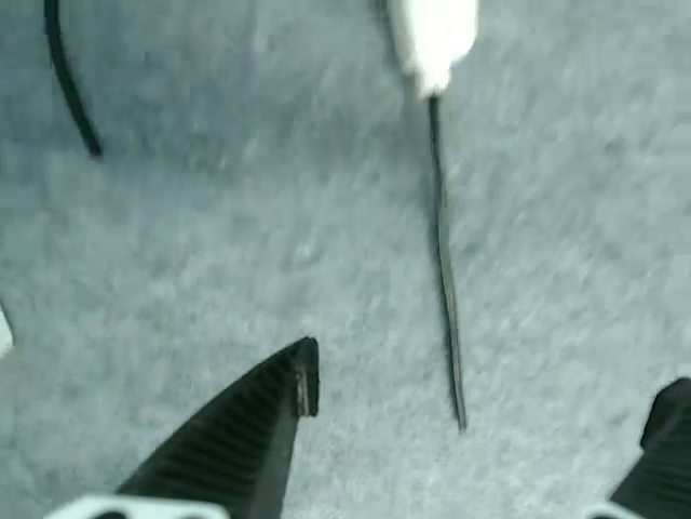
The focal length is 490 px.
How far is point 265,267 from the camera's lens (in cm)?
17.7

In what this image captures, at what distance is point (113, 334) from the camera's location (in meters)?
0.182

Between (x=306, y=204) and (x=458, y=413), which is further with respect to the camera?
(x=458, y=413)

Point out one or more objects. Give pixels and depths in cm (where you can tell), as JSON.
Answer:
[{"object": "thin cord", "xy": [443, 238]}, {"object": "white connector", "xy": [432, 32], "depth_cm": 13.5}]

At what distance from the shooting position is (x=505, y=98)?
167mm

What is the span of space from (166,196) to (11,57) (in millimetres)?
64

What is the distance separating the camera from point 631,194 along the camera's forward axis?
0.177 metres

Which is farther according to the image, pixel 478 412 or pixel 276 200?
pixel 478 412

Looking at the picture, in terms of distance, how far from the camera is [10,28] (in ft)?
0.501

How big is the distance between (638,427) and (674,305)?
0.055 meters

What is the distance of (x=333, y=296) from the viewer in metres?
0.182

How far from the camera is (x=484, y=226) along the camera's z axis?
0.177 metres

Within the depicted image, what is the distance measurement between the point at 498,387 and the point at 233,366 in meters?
0.105

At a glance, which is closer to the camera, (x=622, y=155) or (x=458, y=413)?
(x=622, y=155)

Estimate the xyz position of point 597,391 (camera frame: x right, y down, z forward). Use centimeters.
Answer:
(9.8, 5.4, 20.0)

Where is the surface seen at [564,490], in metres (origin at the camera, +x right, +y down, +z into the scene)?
(0.090, 0.100, 0.213)

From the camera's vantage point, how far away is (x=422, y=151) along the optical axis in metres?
0.170

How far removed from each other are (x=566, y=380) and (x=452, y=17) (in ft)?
0.471
